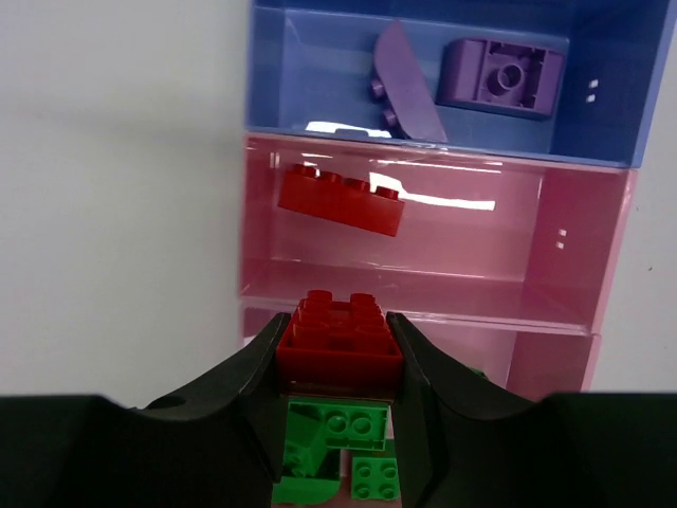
Input: what is distance of the surface at x=583, y=240 to the camera
(Unit: centimeters)
Output: 20.0
Input: Camera distance of the surface at x=194, y=89 (centimeters)?
Output: 23.6
Input: Does the surface at x=469, y=399 fall at a range of less than 20 cm from the camera?
Output: yes
Input: What depth would a depth sensor at the camera report for the surface at x=140, y=23 (centimeters)?
Output: 22.9
Input: How far off is the surface at x=105, y=67 from whoever took this picture (centimeters)?
Output: 23.4
Input: What's the z-distance of the surface at x=37, y=88 from the camera (centimeters)?
Output: 23.6
